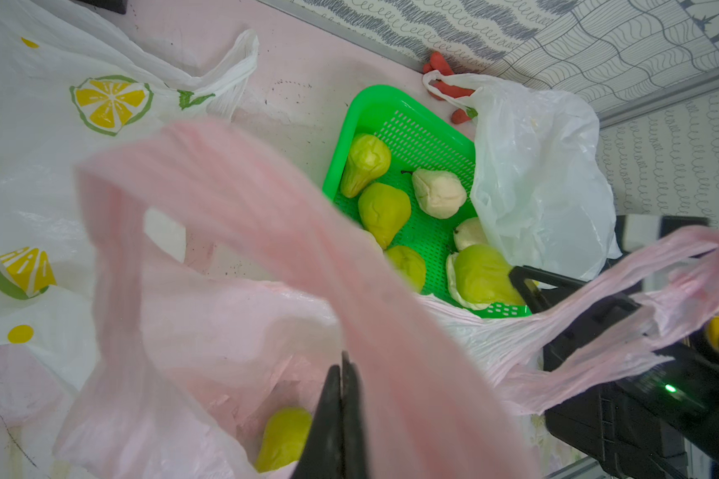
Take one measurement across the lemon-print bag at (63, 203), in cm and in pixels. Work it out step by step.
Actual size ≈ 28.0 cm
Opposite edges: (31, 350), (105, 21)
Size in pixels = √((105 − 31)² + (350 − 21)²) = 337 px
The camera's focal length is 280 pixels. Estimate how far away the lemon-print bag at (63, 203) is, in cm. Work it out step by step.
Depth = focal length × actual size / size in pixels = 280 × 28.0 / 337 = 23.3 cm
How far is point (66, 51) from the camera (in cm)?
24.1
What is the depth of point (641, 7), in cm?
42.3
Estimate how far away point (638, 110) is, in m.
0.64
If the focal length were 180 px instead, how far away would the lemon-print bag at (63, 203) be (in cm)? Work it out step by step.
Depth = focal length × actual size / size in pixels = 180 × 28.0 / 337 = 15.0 cm
